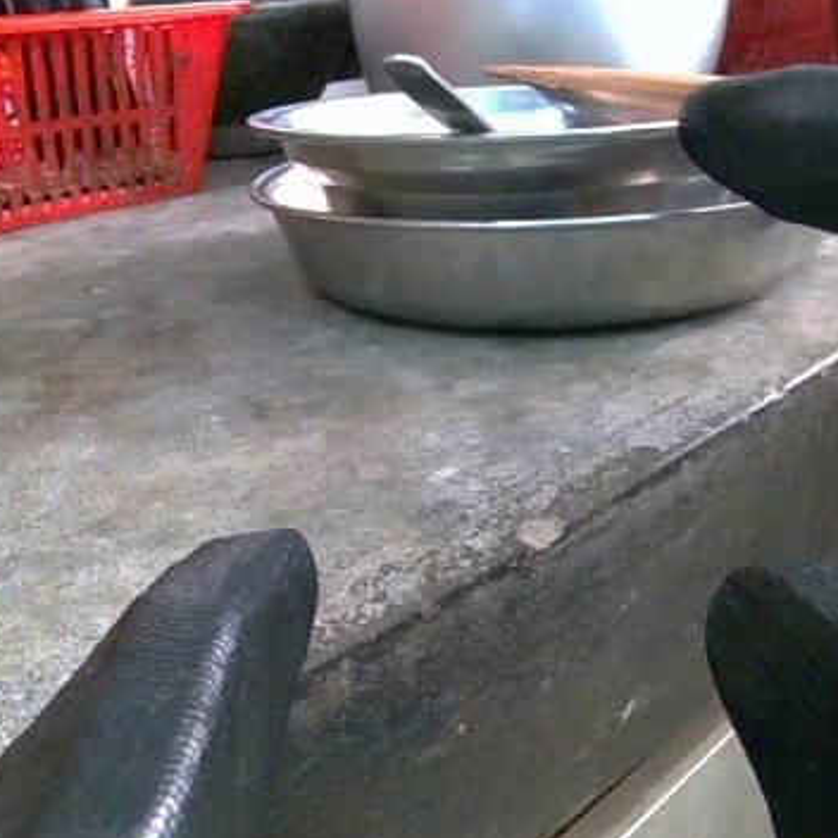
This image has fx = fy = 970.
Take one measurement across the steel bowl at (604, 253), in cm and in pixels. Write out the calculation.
Actual size ≈ 14.2 cm
Endpoints: (292, 246), (804, 258)
Size in the image = √((804 - 292)² + (258 - 246)²) = 512 px
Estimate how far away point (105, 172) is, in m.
0.444
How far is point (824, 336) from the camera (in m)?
0.241
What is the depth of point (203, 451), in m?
0.202
